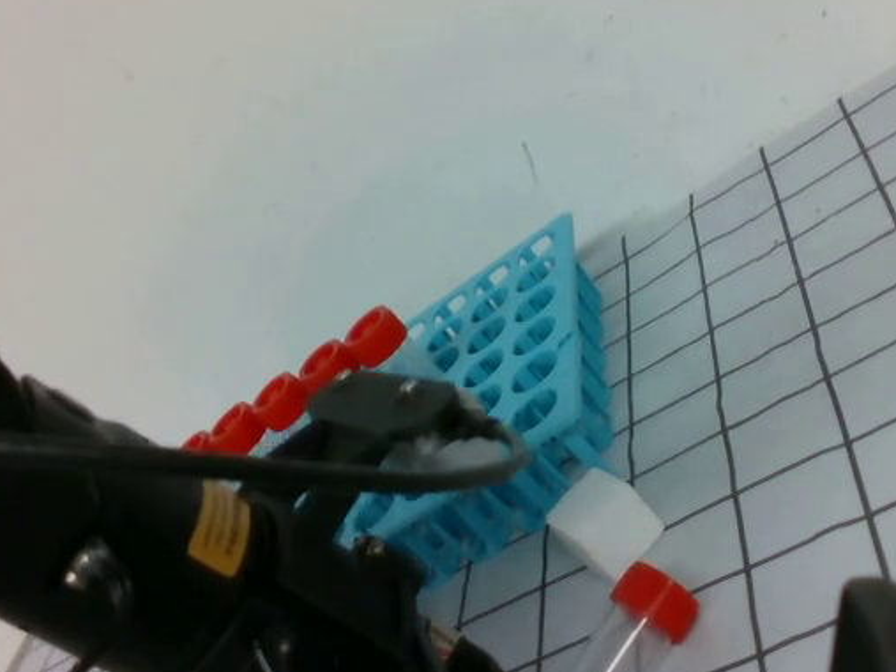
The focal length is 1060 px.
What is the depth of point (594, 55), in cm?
54.4
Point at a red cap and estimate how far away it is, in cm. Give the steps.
Pixel: (647, 593)
Opposite edges: (623, 578), (694, 624)
Apparent size = √((694 − 623)² + (624 − 578)²) = 85 px
Real size ≈ 2.9 cm
Distance = focal length × real size / apparent size = 1060 × 2.9 / 85 = 36.2 cm
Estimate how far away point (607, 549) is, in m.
0.403
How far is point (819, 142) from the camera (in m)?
0.530
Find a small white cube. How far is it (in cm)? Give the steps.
Pixel: (599, 520)
Opposite edges: (575, 554), (635, 494)
Apparent size = √((635 − 575)² + (554 − 494)²) = 85 px
Real size ≈ 3.3 cm
Distance = focal length × real size / apparent size = 1060 × 3.3 / 85 = 41.2 cm
